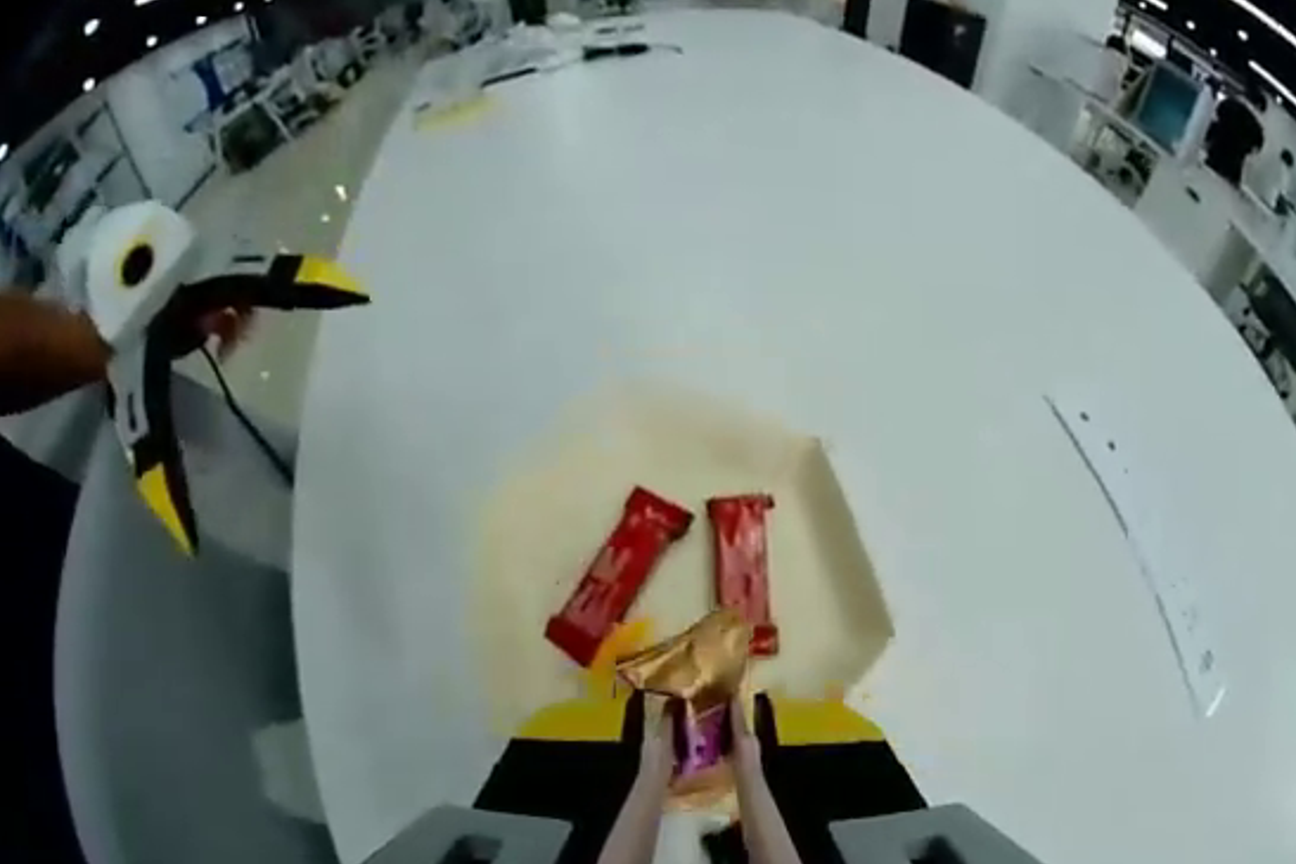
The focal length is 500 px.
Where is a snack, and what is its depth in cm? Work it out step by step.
Pixel: (650, 524)
Opposite edges: (564, 652), (666, 500)
Apparent size = √((666 − 564)² + (652 − 500)²) = 183 px
True size ≈ 9.6 cm
Depth = focal length × true size / apparent size = 500 × 9.6 / 183 = 26.2 cm
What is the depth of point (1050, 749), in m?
0.212
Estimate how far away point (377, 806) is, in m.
0.193
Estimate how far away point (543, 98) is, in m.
0.630
